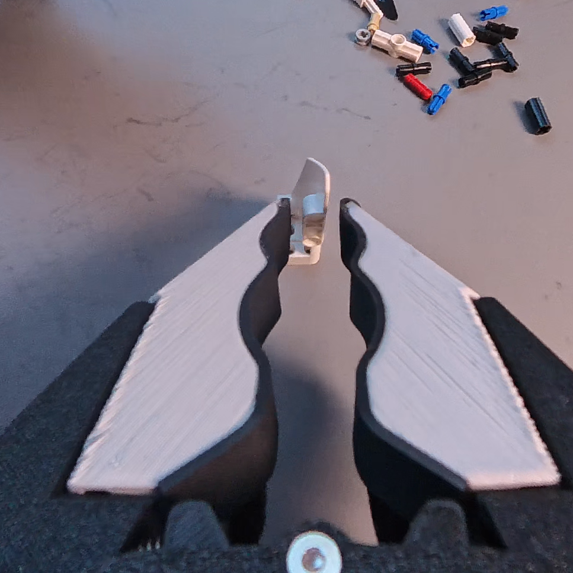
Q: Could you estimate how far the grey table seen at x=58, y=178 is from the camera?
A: 19.9cm.
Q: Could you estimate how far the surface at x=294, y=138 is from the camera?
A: 20.5cm.
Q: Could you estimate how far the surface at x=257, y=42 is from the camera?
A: 22.6cm.
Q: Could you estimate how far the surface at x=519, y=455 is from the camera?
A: 6.6cm.
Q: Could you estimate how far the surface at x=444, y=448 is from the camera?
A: 6.8cm.
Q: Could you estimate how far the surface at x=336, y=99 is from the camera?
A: 21.3cm.
